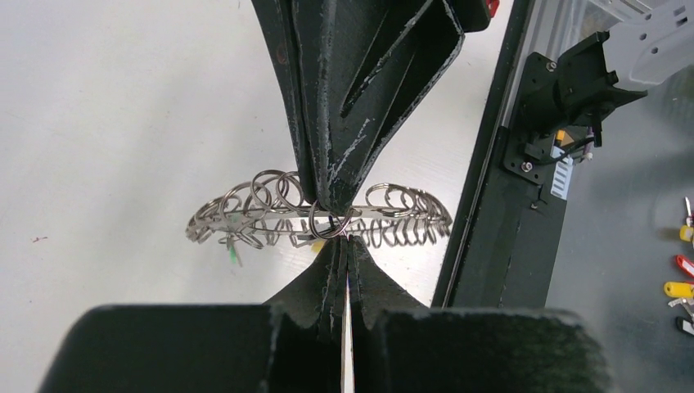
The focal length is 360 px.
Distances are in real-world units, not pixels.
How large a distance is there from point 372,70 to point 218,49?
357 mm

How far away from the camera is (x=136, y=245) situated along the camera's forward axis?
357 millimetres

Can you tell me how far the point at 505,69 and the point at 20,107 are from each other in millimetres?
588

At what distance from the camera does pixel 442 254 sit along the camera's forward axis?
438 mm

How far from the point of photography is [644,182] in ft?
1.790

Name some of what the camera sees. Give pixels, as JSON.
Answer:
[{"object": "green key", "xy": [234, 256]}]

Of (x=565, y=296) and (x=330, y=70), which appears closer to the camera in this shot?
(x=330, y=70)

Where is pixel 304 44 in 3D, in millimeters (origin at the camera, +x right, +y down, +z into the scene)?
(-14, -47, 107)

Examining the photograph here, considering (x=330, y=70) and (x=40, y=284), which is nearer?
(x=330, y=70)

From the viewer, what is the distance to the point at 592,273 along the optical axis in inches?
19.44

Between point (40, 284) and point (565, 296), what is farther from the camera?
point (565, 296)

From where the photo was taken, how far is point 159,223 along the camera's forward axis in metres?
0.365

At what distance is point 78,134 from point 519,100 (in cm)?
54.5

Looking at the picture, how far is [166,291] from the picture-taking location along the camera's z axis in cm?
35.7

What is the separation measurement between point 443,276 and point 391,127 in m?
0.342

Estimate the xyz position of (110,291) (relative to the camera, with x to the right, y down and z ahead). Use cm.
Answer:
(-23.6, 9.0, 34.5)

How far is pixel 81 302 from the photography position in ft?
1.108

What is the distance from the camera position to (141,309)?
1.33 inches
